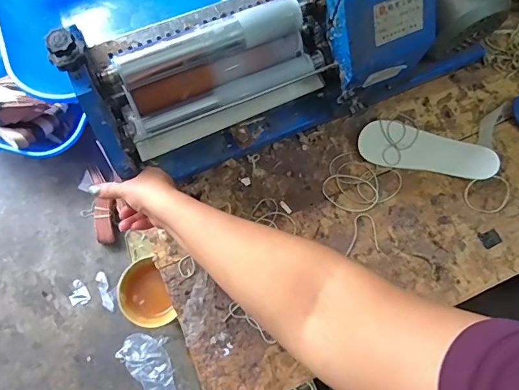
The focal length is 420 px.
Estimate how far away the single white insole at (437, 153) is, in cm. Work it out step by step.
Opposite edges: (357, 138), (500, 162)
Real span ≈ 24.5 cm
Apparent span = √((500 - 357)² + (162 - 138)²) = 145 px
Depth = focal length · real span / apparent span = 420 · 24.5 / 145 = 71.0 cm
